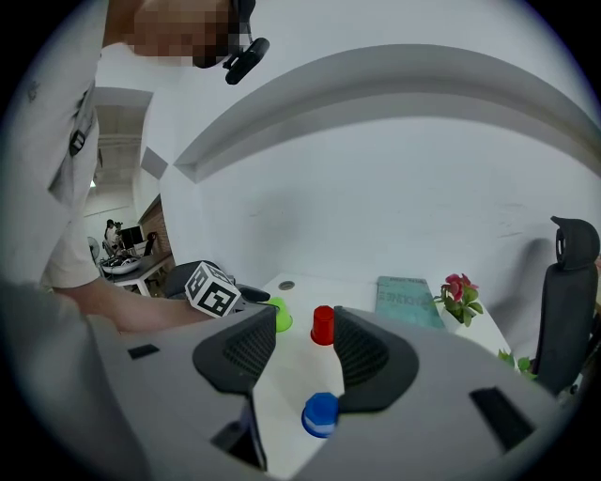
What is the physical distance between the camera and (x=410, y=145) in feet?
1.06

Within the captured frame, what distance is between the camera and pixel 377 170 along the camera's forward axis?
392 millimetres

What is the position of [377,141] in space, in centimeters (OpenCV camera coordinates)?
(22.7, -30.6, 36.5)

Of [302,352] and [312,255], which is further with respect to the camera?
[312,255]

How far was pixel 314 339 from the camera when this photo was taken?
0.995 feet

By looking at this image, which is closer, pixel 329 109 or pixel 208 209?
pixel 329 109

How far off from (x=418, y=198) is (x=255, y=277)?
2.766 ft

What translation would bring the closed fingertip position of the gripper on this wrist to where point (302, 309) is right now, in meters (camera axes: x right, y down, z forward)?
(0.002, 0.169, 0.315)

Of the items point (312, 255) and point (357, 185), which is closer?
point (357, 185)

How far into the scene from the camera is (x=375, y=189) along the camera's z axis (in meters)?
0.41

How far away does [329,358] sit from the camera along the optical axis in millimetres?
254

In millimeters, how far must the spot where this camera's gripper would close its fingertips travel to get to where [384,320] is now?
65

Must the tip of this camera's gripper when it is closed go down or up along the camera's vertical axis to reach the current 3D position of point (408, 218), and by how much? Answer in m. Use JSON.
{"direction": "up", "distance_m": 0.119}

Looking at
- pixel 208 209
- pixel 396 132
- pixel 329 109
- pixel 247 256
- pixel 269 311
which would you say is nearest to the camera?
pixel 269 311

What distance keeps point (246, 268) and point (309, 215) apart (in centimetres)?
52.4

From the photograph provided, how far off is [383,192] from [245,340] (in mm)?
486

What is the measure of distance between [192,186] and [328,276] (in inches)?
42.43

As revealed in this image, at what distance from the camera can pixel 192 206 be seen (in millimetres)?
856

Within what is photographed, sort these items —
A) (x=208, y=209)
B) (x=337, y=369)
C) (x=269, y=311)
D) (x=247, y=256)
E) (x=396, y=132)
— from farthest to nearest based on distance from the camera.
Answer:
(x=208, y=209) → (x=247, y=256) → (x=396, y=132) → (x=337, y=369) → (x=269, y=311)

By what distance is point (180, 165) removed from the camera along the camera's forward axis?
731mm

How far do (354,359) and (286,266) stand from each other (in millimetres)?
599

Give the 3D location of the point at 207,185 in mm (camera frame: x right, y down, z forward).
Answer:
(-631, -348, 786)

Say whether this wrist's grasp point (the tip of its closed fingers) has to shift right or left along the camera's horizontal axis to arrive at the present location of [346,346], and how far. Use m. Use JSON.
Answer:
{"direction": "right", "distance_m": 0.037}

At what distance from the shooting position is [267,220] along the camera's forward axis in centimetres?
63.6

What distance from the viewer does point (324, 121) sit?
1.349 ft

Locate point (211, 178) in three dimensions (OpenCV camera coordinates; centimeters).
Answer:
(-57.1, -37.1, 74.8)

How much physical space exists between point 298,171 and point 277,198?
0.472ft
